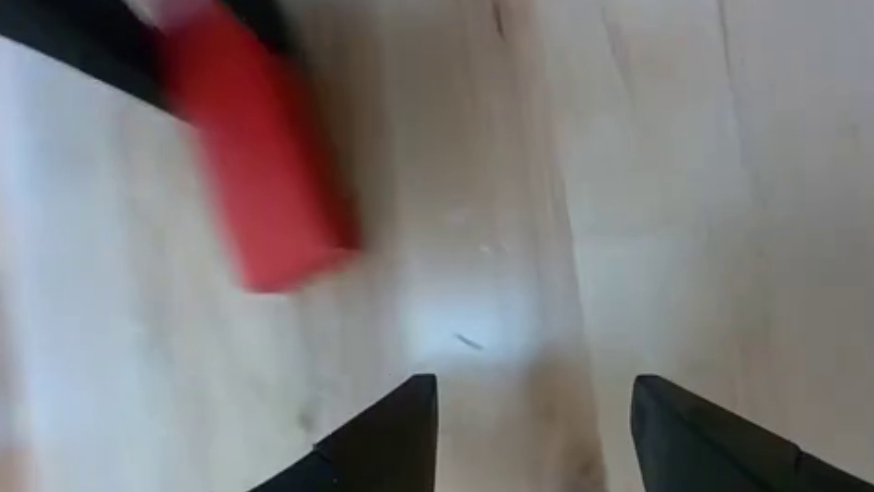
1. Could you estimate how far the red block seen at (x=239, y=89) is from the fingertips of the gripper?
10.5 cm.
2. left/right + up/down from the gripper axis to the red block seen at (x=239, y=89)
7.0 cm to the left, 5.4 cm up.
